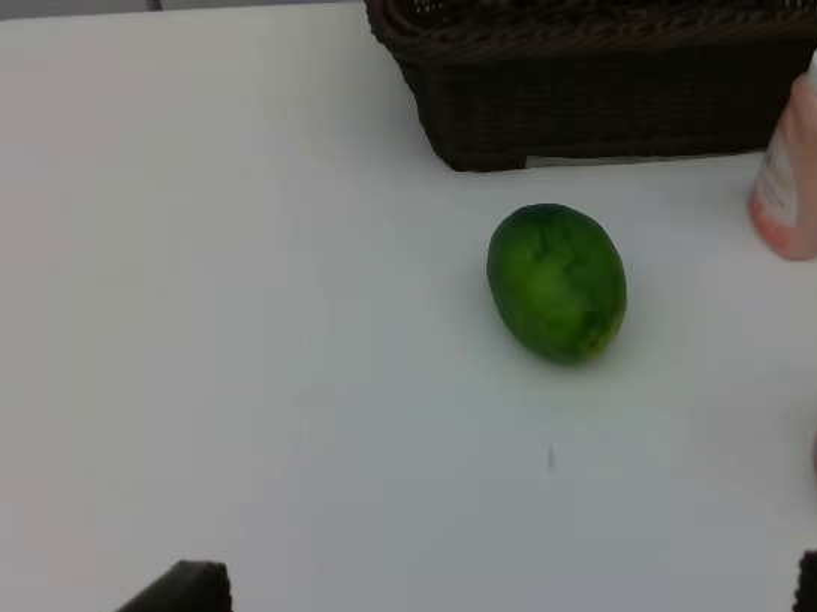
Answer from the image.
Picture this frame reflected across its vertical center line. On which side of the green fruit located at <557, 283>, left or right, does the pink bottle located at <808, 166> land? -> left
If this image loads line by line from the bottom up, which of the pink bottle located at <808, 166> or the green fruit located at <557, 283> appears on screen first? -> the green fruit
Which way does the green fruit located at <557, 283> travel if it's shoved outward, away from the photo's middle, right or left? -> right
Where, right or left, would the pink bottle located at <808, 166> be in a top-bottom flipped copy of the picture? -> right
